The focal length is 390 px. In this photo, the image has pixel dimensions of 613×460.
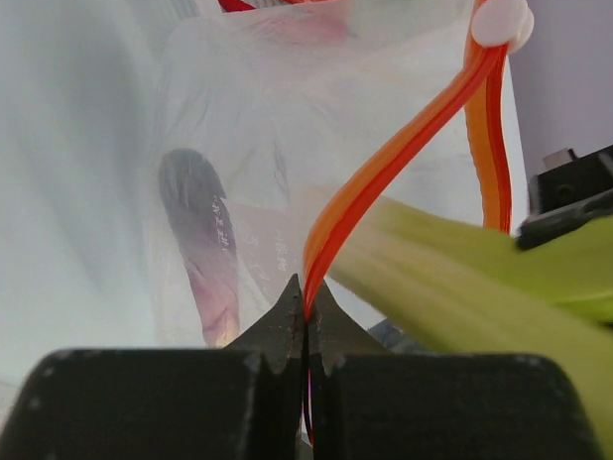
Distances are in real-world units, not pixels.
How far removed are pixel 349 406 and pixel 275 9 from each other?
0.46m

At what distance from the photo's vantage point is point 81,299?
1.247ft

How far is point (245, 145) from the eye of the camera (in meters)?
0.44

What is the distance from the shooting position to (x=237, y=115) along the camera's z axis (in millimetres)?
428

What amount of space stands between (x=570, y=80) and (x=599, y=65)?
0.134 ft

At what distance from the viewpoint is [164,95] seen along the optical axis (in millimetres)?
384

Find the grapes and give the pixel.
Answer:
(204,241)

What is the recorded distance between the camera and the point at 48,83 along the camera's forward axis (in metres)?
0.34

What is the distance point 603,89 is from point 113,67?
0.64m

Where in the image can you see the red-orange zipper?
(387, 163)

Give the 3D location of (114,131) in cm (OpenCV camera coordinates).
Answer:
(-18.3, -9.4, 36.8)

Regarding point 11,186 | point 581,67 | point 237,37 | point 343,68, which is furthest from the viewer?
point 581,67

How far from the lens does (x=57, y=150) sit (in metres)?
0.35

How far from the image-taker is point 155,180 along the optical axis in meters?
0.39

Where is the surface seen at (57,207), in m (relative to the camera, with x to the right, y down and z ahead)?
(-0.232, -0.021, 0.358)

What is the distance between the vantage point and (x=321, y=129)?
0.47 m

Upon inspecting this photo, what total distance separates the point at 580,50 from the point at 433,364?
0.69 metres

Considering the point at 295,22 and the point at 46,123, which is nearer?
the point at 46,123
